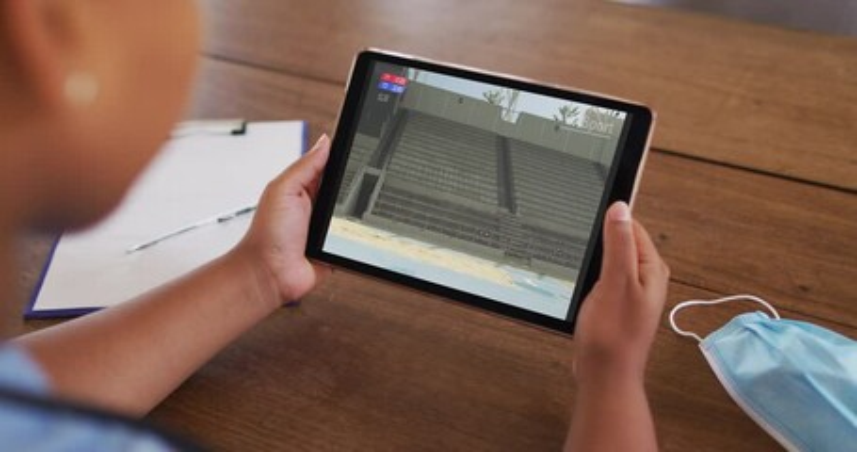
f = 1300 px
How far does the pen @ 193,226 lie from the point of view of this shot, in centimetres?
115.0 cm from the camera.
How far does the tablet lie from the point of view of this shot, in centimetres?
103.0 cm from the camera.
How far does the clipboard lie from the point of view of this shot, in centimetres?
117.7 cm from the camera.
How far does the surface at 390,104 lie from the point of view of this shot, in centimetres?
105.1 cm from the camera.
